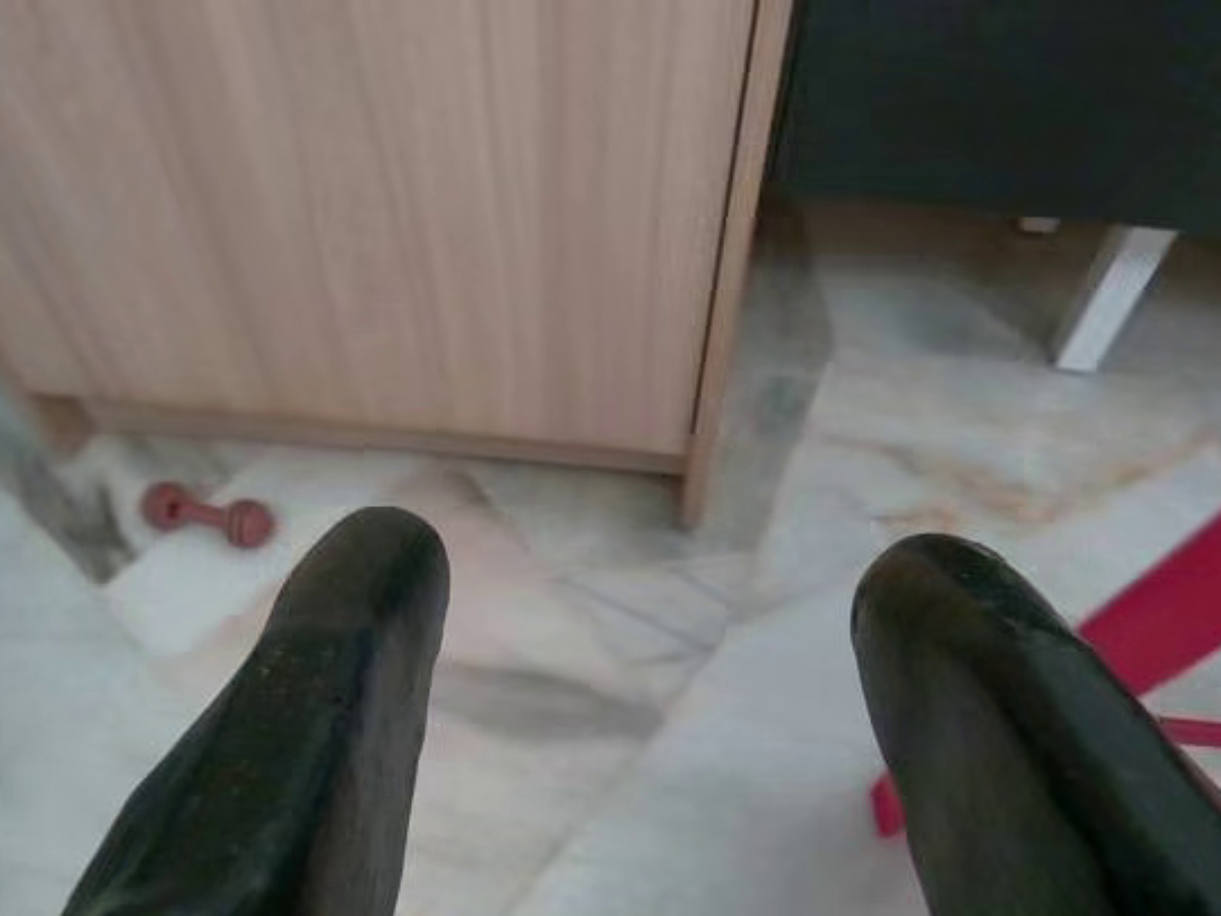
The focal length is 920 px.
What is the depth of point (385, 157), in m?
0.566
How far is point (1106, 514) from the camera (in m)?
0.836
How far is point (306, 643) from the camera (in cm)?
7.2
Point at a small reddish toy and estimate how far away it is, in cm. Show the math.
Location: (170, 507)
Edges: (144, 501), (272, 529)
Apparent size = sqrt((272 - 144)**2 + (529 - 501)**2) = 131 px
Real size ~ 11.8 cm
Distance from the camera = focal length * real size / apparent size = 920 * 11.8 / 131 = 82.9 cm
